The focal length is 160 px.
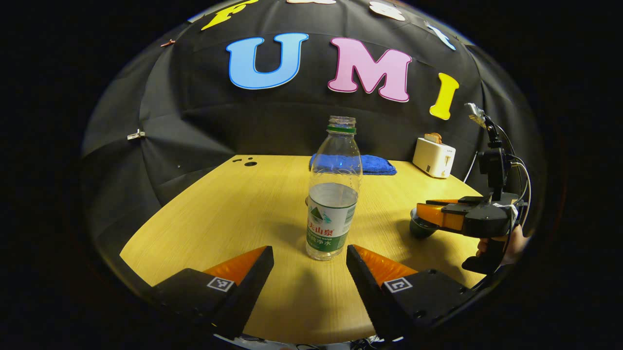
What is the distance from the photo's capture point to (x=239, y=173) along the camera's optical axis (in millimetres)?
529

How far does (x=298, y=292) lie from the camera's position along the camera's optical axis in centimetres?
16.5

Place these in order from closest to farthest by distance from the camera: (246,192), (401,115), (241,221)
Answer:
(241,221), (246,192), (401,115)

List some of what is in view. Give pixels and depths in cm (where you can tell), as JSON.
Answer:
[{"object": "wooden table", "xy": [233, 214], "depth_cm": 32.0}, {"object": "clear water bottle", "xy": [334, 194]}, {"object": "dark teacup", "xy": [418, 229], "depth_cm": 24.3}]

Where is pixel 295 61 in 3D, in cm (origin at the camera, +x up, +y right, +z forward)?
(49.1, -7.3, 42.4)

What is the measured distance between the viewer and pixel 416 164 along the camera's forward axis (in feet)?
2.29

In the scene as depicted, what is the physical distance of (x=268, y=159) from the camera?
666 mm

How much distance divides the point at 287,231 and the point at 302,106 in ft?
1.68

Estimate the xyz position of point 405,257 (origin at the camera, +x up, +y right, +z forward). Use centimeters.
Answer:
(-16.4, 16.4, 21.5)

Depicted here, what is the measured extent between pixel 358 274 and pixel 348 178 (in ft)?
0.35

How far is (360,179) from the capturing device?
0.17 m

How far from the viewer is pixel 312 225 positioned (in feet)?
0.66

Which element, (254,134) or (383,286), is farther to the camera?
(254,134)

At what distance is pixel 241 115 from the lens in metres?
0.56

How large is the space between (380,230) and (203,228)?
1.246 feet

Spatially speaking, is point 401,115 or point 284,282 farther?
point 401,115

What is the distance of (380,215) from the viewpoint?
0.34m

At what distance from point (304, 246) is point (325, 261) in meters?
0.05
